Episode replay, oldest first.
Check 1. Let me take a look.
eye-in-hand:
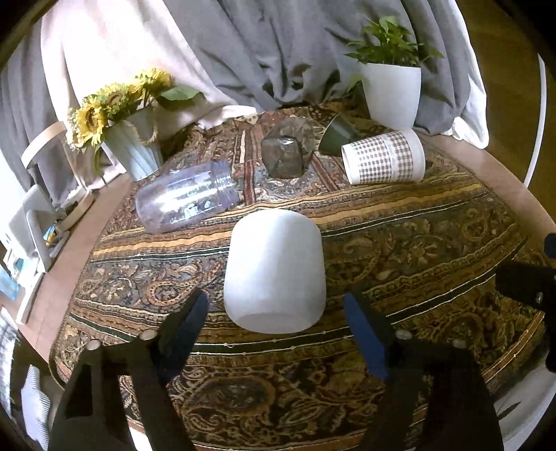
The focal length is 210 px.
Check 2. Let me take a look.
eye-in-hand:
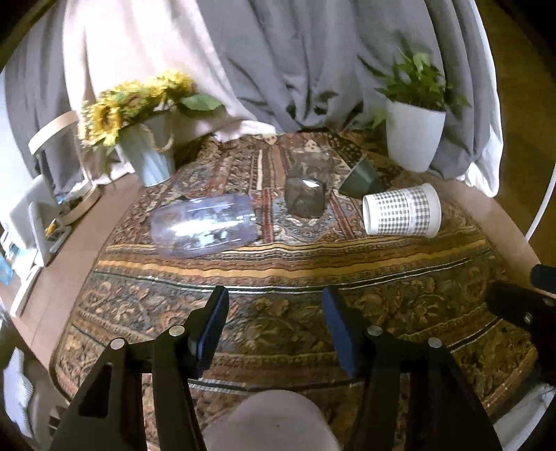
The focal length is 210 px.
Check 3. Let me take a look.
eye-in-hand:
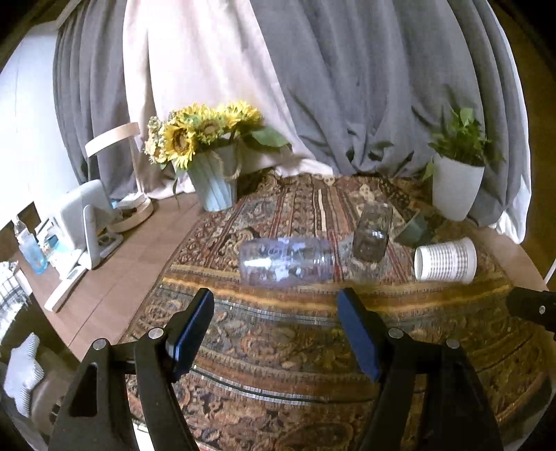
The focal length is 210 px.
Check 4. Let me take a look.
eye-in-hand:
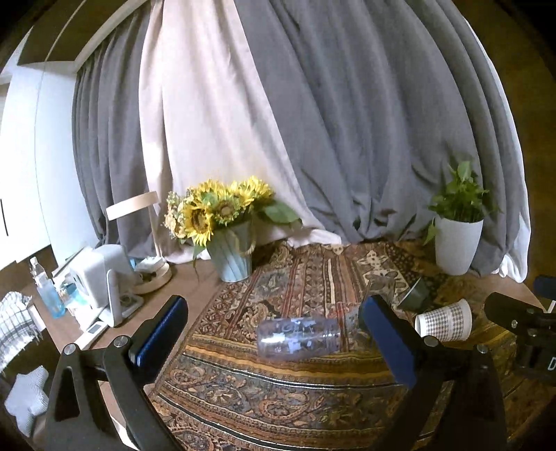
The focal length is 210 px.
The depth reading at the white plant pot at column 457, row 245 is 0.371 m.
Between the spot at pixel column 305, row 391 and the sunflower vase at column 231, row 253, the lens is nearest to the spot at pixel column 305, row 391.
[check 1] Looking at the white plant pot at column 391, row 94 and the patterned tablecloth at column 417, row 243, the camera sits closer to the patterned tablecloth.
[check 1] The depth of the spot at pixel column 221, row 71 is 0.445 m.
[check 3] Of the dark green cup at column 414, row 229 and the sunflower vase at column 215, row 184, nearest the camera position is the dark green cup.
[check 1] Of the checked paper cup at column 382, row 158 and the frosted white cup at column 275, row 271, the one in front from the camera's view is the frosted white cup.
